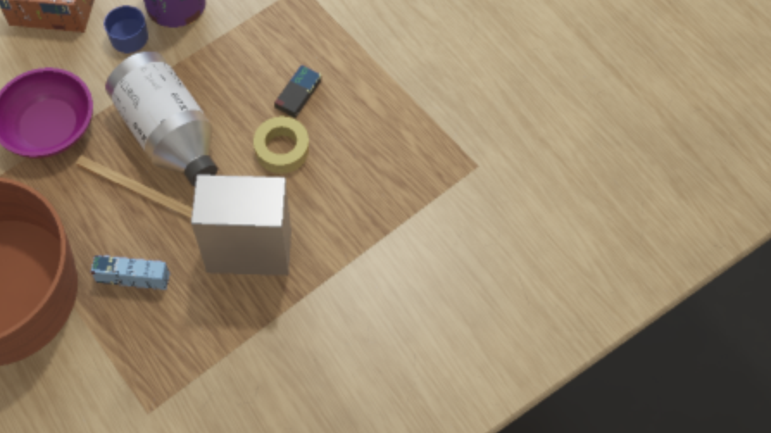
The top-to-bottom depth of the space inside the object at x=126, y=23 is 2.1 cm.
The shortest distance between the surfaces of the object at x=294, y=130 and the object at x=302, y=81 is 1.1 cm.
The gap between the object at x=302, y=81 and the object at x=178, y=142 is 7.3 cm.
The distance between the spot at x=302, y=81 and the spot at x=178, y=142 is 15.6 cm.
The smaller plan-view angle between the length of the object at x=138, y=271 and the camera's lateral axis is 5 deg.
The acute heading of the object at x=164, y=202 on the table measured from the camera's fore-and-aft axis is 69 deg.
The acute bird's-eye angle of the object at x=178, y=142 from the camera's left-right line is 55 deg.
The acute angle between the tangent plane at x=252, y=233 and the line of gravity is 1 deg.
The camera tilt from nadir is 25 deg.
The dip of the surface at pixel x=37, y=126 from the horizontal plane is 0 deg.
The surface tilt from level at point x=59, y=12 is 89 deg.
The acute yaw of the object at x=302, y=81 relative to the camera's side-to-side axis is 61 deg.
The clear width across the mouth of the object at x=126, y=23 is 4.1 cm.
